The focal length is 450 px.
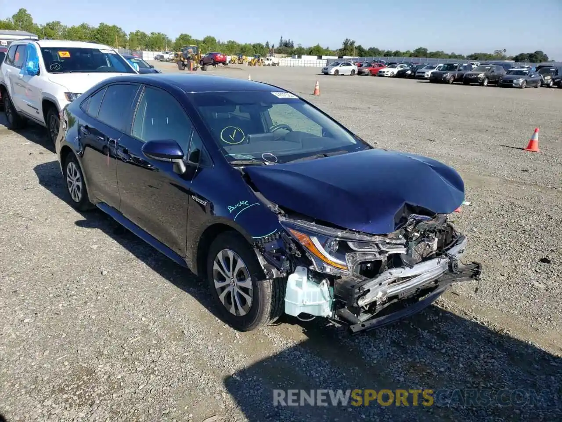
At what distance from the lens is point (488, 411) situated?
105 inches

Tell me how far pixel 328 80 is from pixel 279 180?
34562mm

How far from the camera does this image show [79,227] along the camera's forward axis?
17.0 feet

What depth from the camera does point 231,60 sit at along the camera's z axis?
212ft

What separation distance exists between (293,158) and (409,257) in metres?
1.22

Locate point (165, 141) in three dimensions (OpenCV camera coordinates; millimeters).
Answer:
(-875, -527, 3375)

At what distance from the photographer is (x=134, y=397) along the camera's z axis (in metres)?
2.70

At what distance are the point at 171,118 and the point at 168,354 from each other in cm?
191

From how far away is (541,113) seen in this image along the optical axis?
17.2 m

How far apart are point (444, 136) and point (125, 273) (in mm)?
9619

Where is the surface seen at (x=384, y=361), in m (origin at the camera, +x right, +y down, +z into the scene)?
(0.71, 1.04, 3.08)

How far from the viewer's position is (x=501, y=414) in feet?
8.66

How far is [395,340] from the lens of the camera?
3.29m

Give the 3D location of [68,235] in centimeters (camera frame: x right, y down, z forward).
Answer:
(-236, 28, 495)

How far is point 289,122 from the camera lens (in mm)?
4254

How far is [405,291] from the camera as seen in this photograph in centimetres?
300

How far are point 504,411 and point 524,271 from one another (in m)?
2.09

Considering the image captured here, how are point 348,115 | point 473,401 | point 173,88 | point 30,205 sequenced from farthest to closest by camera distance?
1. point 348,115
2. point 30,205
3. point 173,88
4. point 473,401

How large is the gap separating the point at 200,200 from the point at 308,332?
50.3 inches

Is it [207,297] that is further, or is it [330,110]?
[330,110]

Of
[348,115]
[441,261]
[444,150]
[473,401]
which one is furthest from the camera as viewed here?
[348,115]

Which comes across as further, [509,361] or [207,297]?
[207,297]

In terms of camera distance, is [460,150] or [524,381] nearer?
[524,381]
